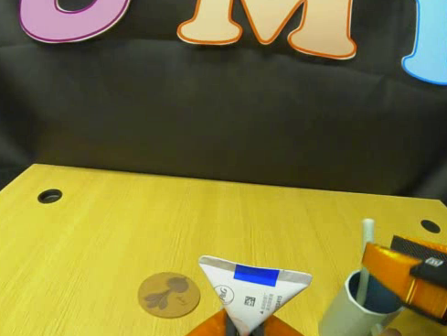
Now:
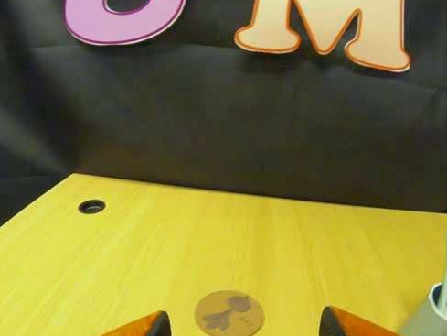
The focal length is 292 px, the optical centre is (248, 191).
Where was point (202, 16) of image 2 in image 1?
[150, 11]
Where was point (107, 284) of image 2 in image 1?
[63, 269]
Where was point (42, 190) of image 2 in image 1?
[5, 182]
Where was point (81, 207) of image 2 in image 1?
[41, 197]
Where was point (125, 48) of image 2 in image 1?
[75, 44]
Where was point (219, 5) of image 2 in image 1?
[167, 0]
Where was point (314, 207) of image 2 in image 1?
[259, 191]
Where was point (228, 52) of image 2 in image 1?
[173, 45]
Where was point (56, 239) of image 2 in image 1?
[18, 229]
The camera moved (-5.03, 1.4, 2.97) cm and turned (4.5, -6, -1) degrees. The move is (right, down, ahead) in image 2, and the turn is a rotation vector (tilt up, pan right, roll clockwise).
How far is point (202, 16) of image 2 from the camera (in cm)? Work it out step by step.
Same point in image 1: (150, 11)
Lens distortion: too large to triangulate
Estimated depth: about 45.1 cm
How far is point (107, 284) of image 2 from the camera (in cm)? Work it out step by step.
Same point in image 1: (63, 269)
Lens distortion: too large to triangulate
Estimated depth: about 34.6 cm
